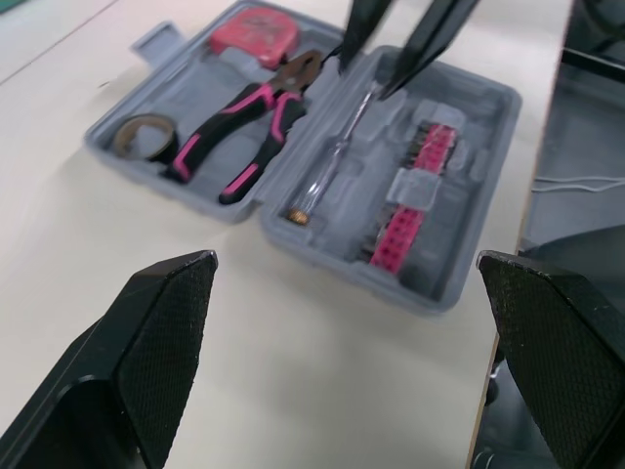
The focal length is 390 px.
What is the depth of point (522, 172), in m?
0.270
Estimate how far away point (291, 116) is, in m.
0.267
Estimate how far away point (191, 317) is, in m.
0.084
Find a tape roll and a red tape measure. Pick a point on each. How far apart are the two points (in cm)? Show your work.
Tape roll: at (140, 135), depth ≈ 25.8 cm
Red tape measure: at (256, 23), depth ≈ 31.0 cm
Gap across the image ≈ 12.4 cm
Depth gap = 31.0 - 25.8 = 5.2 cm
Distance = √(gap across the image² + depth gap²) = √(12.4² + 5.2²) = 13.4 cm
